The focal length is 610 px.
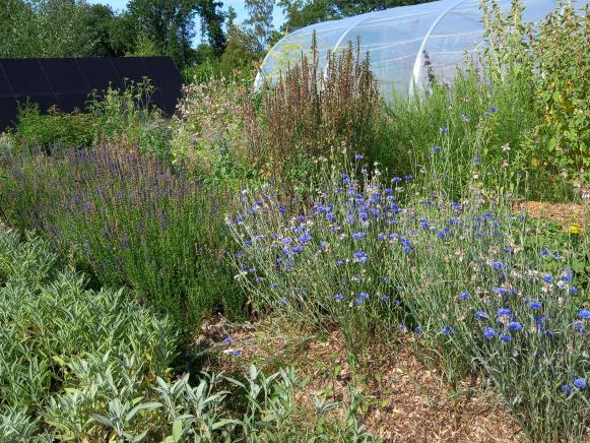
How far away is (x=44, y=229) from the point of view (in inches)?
204

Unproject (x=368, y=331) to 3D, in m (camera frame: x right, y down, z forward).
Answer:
(0.40, 0.59, 3.32)

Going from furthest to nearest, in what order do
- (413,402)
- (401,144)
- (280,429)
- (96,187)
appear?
(401,144)
(96,187)
(413,402)
(280,429)

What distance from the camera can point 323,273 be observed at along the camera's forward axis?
333cm

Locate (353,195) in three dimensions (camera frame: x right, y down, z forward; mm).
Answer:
(368, -164, 3806)

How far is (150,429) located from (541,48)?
18.3 feet

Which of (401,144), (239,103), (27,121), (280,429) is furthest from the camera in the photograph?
(27,121)

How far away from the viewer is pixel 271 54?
13159 millimetres

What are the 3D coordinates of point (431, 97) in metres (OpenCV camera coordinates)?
(1.59, -1.46, 7.08)

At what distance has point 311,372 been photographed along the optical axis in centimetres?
326

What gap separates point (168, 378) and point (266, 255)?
126 centimetres

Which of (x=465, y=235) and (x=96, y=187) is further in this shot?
(x=96, y=187)

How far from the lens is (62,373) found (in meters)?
2.98

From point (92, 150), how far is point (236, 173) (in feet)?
5.82

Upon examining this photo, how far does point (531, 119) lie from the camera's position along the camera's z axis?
6062 millimetres

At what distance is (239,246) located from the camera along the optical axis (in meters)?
4.42

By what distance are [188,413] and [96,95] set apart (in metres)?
12.4

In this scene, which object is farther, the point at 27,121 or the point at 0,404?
the point at 27,121

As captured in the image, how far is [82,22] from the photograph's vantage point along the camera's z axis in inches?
996

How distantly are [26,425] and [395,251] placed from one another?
6.31 ft

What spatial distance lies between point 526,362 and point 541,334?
0.49 ft

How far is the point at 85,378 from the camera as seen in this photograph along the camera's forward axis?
2414 mm

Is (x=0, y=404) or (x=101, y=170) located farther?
(x=101, y=170)
